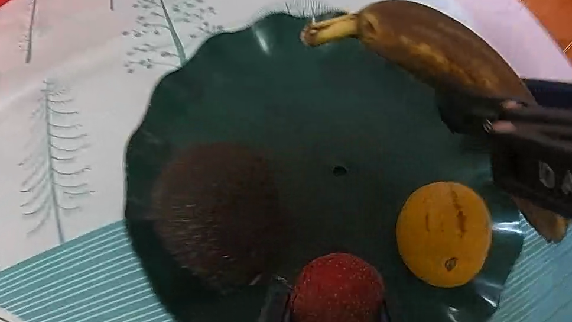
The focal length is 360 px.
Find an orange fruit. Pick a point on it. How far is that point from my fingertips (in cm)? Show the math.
Where the fingertips would meet: pixel (327, 307), depth ≈ 13.1 cm
Orange fruit: pixel (444, 224), depth ≈ 16.6 cm
Forward = object depth − fingertip depth = 16.6 − 13.1 = 3.5 cm
Right of the fingertips ≈ 5.5 cm
Down from the fingertips ≈ -2.9 cm
Total distance = √(forward² + right² + down²) = √(3.5² + 5.5² + (-2.9)²) = 7.1 cm
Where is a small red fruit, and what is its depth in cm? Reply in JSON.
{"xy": [338, 291], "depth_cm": 10.7}
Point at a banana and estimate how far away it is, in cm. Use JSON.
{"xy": [431, 45], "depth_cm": 14.1}
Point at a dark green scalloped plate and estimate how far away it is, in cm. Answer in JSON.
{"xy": [348, 133], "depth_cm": 22.5}
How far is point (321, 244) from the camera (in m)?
0.200
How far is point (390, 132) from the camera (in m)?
0.229
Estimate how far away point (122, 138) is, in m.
0.210
